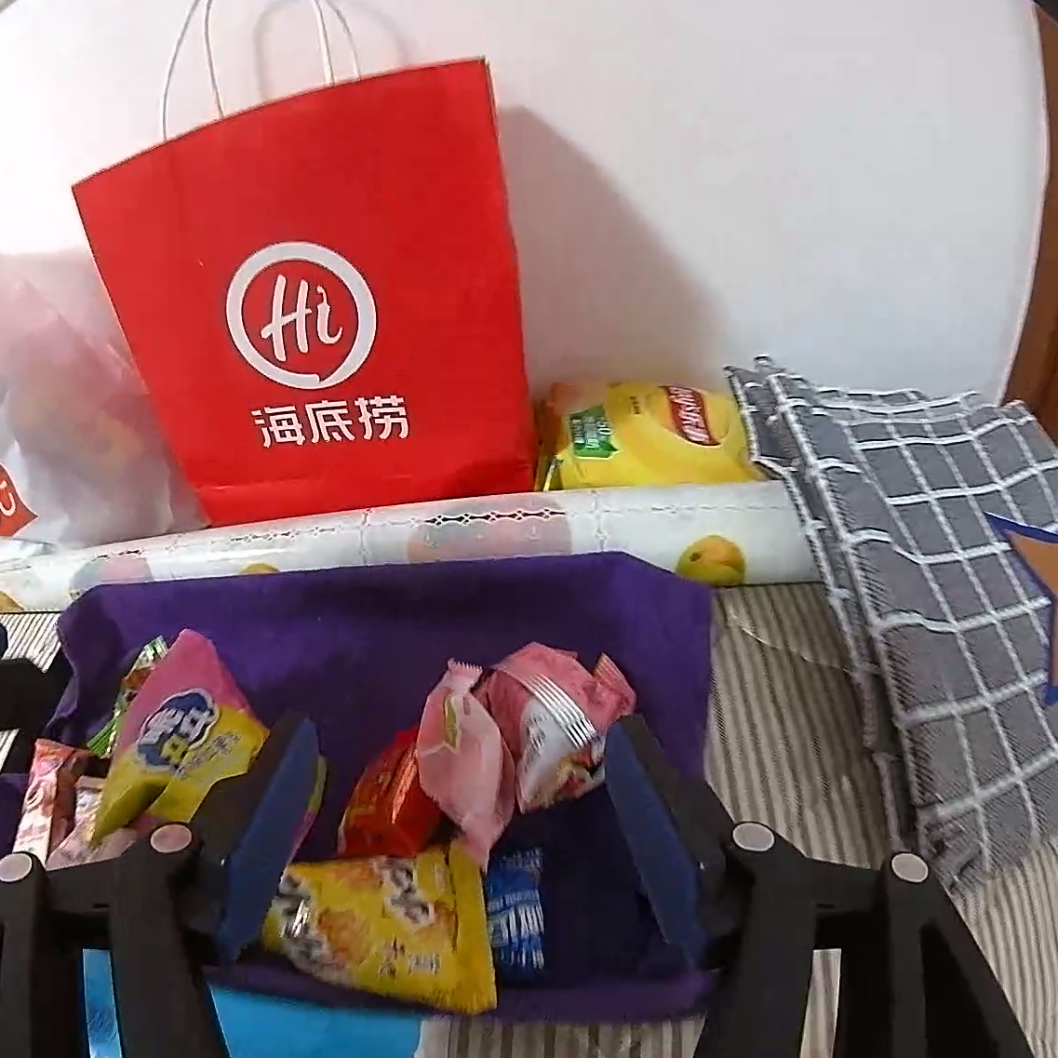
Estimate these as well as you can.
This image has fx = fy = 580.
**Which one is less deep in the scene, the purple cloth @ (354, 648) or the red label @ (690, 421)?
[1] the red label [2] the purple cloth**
2

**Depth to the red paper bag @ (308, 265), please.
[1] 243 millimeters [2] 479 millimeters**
1

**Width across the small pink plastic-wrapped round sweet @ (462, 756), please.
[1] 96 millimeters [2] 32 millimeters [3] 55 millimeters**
2

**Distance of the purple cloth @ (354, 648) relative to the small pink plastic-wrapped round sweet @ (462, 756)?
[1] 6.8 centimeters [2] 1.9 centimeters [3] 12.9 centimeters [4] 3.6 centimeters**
3

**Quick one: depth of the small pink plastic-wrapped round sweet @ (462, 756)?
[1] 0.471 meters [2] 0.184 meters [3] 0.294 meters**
2

